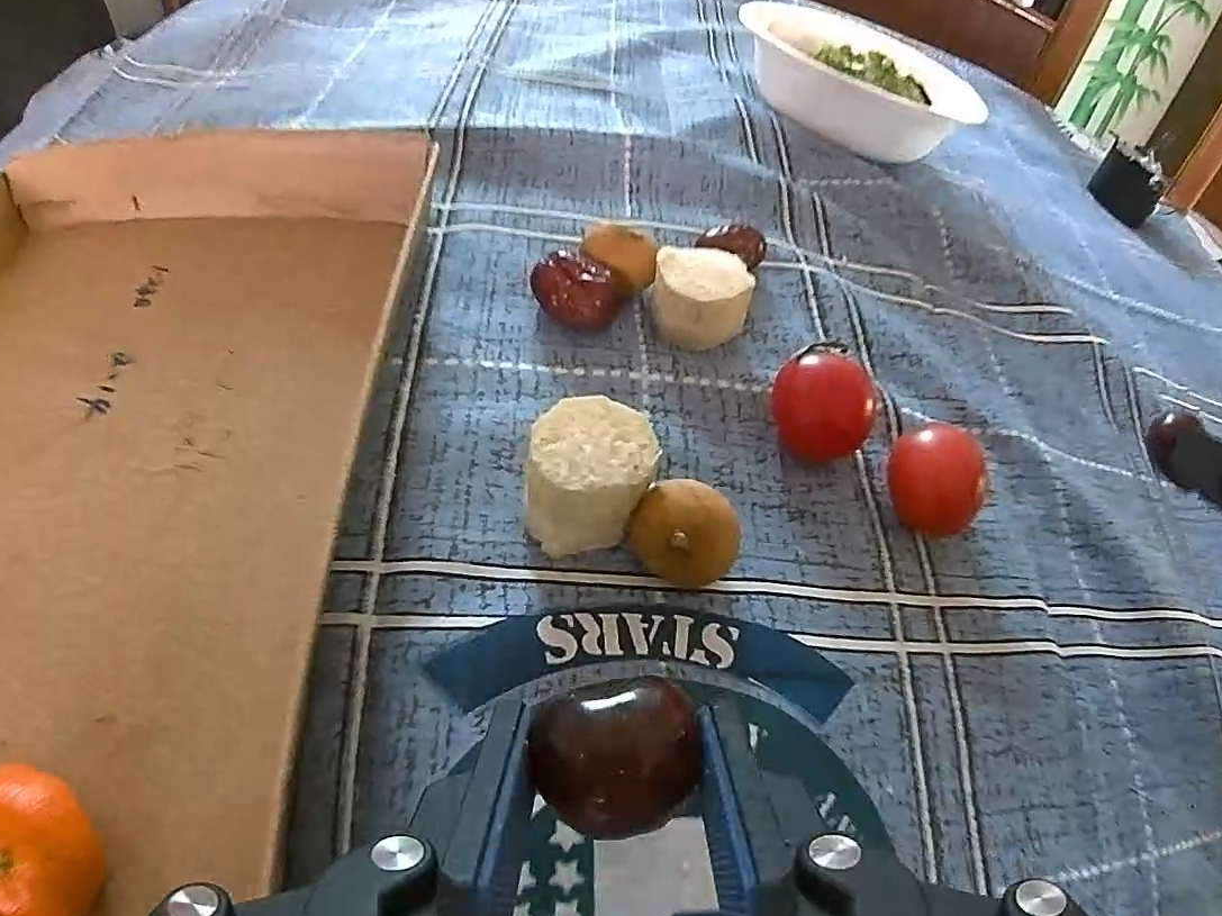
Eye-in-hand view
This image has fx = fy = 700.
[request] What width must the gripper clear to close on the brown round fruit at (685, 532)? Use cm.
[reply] 2.7 cm
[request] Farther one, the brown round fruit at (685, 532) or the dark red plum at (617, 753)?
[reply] the brown round fruit
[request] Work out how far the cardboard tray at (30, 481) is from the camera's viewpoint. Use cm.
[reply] 15.2 cm
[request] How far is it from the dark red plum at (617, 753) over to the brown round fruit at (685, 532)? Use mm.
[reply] 67 mm
